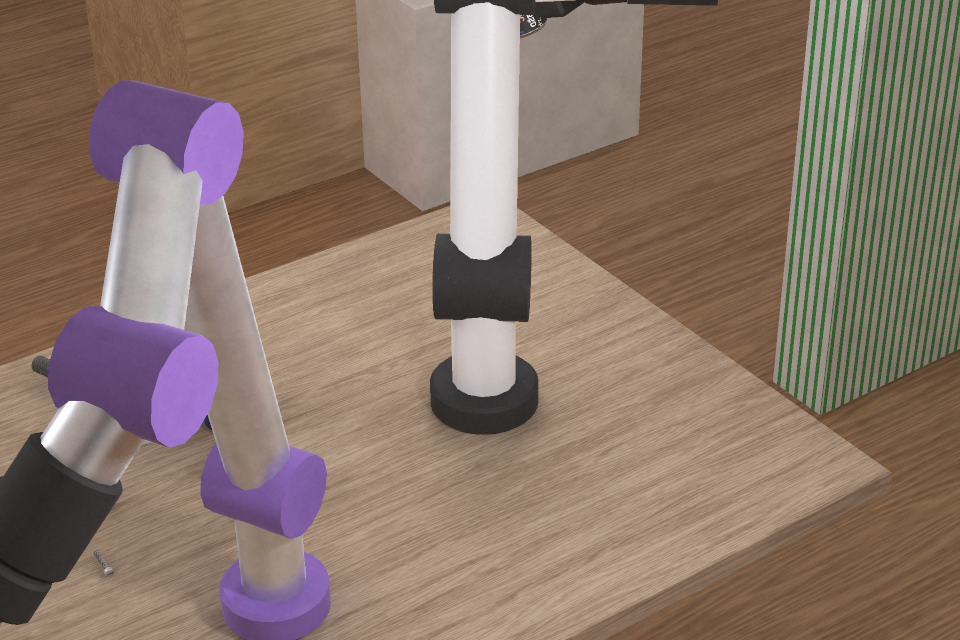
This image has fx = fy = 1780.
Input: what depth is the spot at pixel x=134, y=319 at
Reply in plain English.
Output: The camera is 120 cm from the spot at pixel x=134, y=319.
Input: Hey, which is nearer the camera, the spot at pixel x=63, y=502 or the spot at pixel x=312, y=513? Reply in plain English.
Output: the spot at pixel x=63, y=502
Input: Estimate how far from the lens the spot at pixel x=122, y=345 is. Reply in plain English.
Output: Roughly 117 cm from the viewpoint.
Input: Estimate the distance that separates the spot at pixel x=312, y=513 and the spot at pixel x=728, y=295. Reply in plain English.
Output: They're about 182 cm apart.
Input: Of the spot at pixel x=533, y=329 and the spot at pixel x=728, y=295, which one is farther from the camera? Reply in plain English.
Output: the spot at pixel x=728, y=295
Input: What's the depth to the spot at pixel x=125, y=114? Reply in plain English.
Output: I'd say 130 cm.
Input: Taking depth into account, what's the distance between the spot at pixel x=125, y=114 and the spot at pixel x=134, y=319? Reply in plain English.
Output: The distance is about 18 cm.
